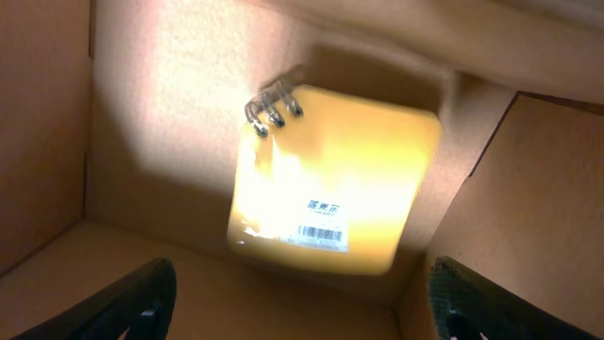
The physical width of the notepad at (335, 193) comes out to eight centimetres.
From the look of it, the notepad at (335, 193) is thirteen centimetres from the camera.
